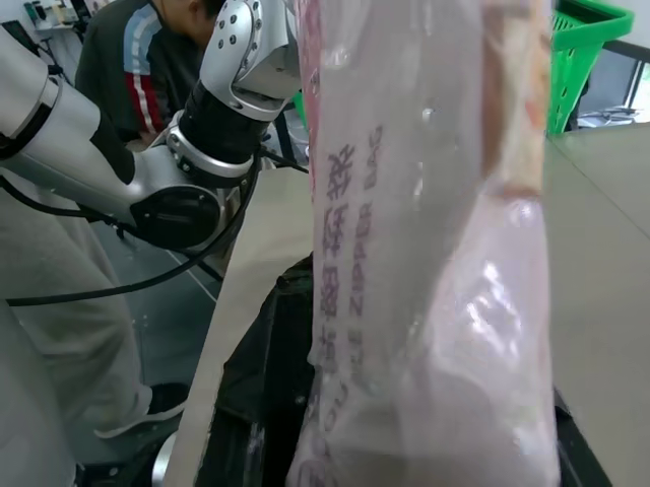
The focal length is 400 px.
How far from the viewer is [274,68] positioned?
23.4 cm

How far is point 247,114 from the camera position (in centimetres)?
26.1

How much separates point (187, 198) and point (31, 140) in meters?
0.097

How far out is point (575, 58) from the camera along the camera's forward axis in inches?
17.47

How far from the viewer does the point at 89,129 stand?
0.248m

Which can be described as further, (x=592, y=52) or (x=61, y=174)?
(x=592, y=52)

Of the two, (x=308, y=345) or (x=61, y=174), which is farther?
(x=61, y=174)

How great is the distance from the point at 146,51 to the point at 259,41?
0.989 meters

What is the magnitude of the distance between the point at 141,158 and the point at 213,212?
0.063 metres

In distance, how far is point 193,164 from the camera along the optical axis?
0.285 meters

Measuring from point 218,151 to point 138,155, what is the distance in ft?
0.195

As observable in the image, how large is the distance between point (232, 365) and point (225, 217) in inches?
10.51

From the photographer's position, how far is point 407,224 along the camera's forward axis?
52mm

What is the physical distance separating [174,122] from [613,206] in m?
0.418

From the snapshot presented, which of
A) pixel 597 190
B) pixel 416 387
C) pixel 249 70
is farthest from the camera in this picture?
pixel 597 190

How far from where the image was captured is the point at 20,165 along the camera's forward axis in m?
0.234

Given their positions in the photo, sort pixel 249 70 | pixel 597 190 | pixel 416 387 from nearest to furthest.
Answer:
1. pixel 416 387
2. pixel 249 70
3. pixel 597 190

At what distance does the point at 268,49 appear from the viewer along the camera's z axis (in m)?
0.225

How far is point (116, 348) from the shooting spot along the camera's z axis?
787mm

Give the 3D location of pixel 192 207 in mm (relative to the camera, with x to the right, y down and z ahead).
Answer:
(-93, -25, 294)

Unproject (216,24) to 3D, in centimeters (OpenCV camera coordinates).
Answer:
(-6.3, -13.5, 24.6)

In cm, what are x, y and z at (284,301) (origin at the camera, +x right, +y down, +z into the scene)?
(-0.6, 1.0, 6.8)

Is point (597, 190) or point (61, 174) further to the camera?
point (597, 190)
